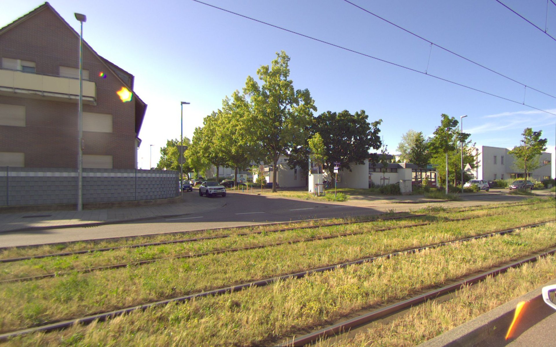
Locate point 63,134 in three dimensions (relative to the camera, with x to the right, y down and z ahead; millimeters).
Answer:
(-13863, -2535, 18217)

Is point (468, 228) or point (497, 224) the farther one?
point (497, 224)

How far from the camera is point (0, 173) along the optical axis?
1219 cm

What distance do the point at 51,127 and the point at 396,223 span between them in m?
20.6

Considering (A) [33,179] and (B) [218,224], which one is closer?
(B) [218,224]

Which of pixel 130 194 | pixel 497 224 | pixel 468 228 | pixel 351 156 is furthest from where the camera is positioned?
pixel 351 156

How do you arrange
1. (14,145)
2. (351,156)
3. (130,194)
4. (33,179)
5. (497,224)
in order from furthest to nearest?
1. (351,156)
2. (14,145)
3. (130,194)
4. (33,179)
5. (497,224)

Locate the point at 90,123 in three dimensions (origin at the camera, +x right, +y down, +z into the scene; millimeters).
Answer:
(-12678, -3353, 19028)

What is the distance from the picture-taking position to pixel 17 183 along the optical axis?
40.9 ft

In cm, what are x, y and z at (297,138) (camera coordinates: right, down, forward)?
(171, -353, 2781)

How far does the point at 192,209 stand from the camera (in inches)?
581

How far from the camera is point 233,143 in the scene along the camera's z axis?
3824 cm

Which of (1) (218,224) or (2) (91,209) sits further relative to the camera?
(2) (91,209)

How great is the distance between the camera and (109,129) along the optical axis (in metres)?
19.6

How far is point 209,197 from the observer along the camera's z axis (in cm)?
2343

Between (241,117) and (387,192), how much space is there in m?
15.1

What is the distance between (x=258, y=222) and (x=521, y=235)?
24.2 ft

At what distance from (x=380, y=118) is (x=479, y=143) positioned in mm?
31922

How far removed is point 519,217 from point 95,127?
918 inches

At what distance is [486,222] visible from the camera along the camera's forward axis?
924 cm

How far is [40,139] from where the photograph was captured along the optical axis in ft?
58.1

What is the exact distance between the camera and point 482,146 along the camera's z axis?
5309 centimetres

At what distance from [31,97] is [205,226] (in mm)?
16400
